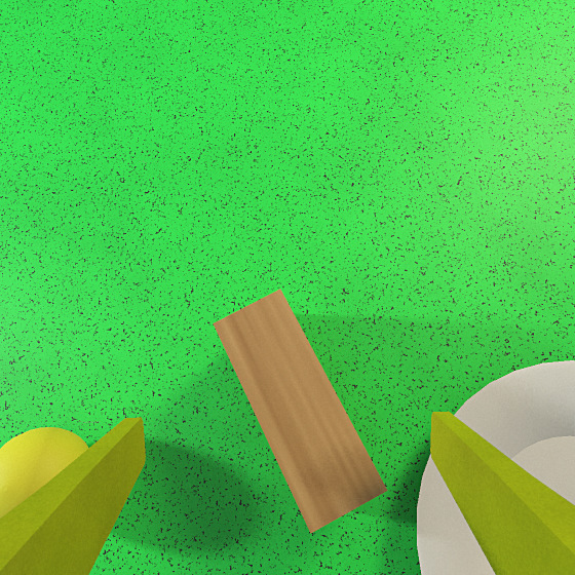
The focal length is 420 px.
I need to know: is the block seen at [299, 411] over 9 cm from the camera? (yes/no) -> Yes.
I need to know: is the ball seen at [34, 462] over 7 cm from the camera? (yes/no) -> Yes.
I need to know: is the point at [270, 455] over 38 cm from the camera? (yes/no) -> No.
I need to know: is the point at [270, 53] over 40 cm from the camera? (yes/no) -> No.
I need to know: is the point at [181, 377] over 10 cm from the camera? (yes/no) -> Yes.
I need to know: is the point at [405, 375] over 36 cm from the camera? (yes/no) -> No.
